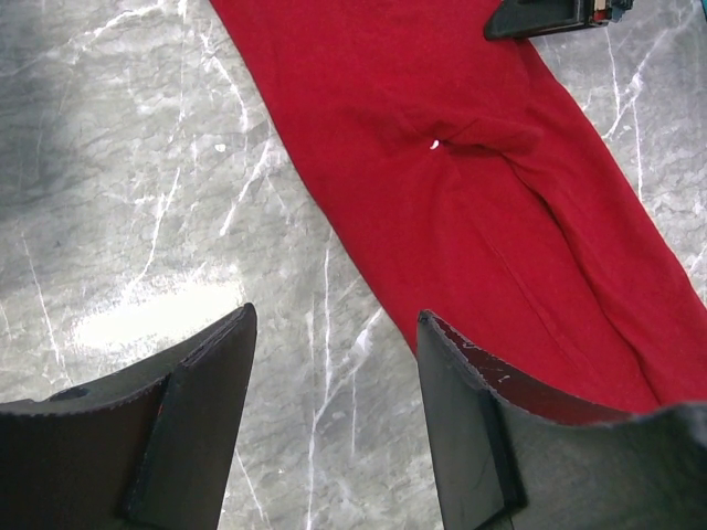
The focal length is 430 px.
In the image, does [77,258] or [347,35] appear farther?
[347,35]

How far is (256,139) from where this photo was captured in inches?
12.96

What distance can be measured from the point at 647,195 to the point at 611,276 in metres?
0.102

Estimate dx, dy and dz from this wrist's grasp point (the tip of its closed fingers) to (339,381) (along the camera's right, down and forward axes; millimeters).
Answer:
(-3, 65, 167)

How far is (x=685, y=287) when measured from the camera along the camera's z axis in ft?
1.270

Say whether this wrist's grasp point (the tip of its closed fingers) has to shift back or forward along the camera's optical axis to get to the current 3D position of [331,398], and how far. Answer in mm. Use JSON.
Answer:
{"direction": "forward", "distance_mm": 164}

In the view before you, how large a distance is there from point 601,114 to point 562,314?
0.667ft

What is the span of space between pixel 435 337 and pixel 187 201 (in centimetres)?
24.7

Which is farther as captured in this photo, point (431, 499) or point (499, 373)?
point (431, 499)

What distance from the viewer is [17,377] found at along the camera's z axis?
0.270 m

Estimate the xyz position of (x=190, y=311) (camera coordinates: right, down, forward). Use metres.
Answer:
(-0.112, 0.031, 0.300)

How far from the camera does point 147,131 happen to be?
31.1 cm

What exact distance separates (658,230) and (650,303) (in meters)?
0.076

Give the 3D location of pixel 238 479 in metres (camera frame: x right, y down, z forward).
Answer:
(-0.077, 0.144, 0.291)

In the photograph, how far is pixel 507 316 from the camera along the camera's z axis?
0.349 m

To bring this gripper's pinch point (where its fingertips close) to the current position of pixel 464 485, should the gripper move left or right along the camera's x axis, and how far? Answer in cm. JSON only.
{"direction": "right", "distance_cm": 2.9}

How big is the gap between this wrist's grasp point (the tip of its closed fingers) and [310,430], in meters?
0.186

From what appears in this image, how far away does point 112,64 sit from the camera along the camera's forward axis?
313 millimetres

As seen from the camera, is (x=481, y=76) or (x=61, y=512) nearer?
(x=61, y=512)

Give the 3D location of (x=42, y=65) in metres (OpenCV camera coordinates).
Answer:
(-0.218, -0.142, 0.301)

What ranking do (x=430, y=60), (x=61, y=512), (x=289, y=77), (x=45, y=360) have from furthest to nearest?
(x=430, y=60) > (x=289, y=77) > (x=45, y=360) > (x=61, y=512)

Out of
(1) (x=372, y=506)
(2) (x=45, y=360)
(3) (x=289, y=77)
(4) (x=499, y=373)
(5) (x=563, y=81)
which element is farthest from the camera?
(5) (x=563, y=81)

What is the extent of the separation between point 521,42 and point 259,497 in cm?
43.4

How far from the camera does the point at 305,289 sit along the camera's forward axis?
1.051 ft

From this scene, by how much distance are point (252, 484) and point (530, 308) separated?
0.251 m

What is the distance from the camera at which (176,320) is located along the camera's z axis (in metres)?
0.297

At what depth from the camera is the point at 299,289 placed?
0.319m
